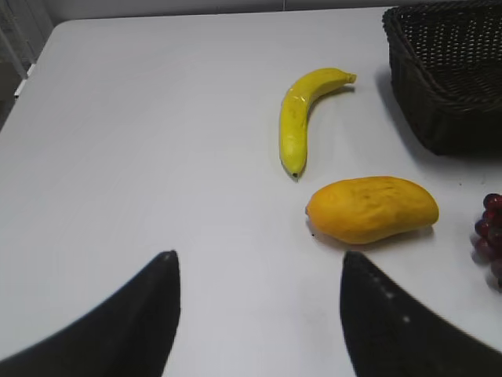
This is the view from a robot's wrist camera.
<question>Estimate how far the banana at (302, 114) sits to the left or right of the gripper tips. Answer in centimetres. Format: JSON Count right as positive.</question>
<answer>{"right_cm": 5.3}</answer>
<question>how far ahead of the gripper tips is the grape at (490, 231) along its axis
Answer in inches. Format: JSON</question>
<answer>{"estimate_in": 7.1}</answer>
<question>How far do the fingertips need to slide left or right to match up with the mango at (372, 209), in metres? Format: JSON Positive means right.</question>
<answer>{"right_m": 0.098}</answer>
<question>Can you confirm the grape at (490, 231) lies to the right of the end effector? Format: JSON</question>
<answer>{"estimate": true}</answer>
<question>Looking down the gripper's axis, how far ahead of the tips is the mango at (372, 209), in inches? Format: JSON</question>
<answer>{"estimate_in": 7.5}</answer>
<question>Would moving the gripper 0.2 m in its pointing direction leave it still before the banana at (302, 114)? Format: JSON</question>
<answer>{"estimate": true}</answer>
